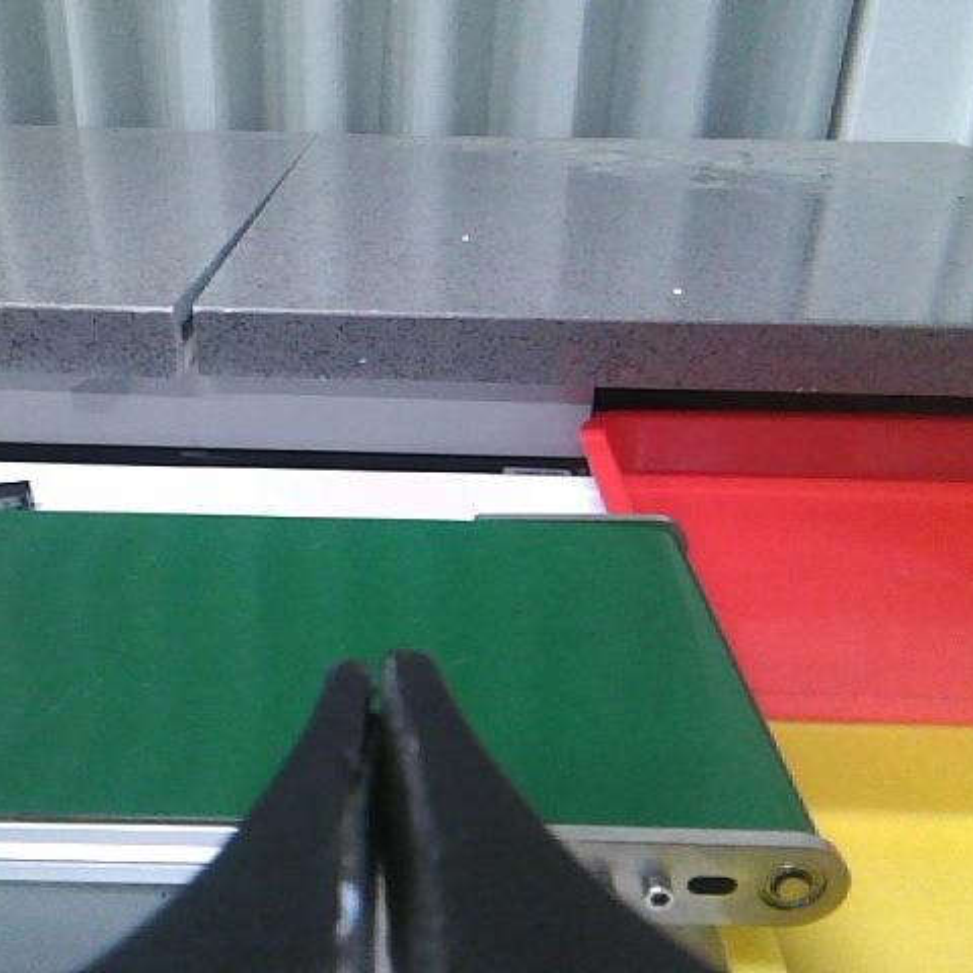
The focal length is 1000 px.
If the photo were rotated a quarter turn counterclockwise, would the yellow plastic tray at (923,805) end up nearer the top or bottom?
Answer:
top
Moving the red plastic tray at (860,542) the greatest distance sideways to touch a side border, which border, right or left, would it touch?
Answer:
left
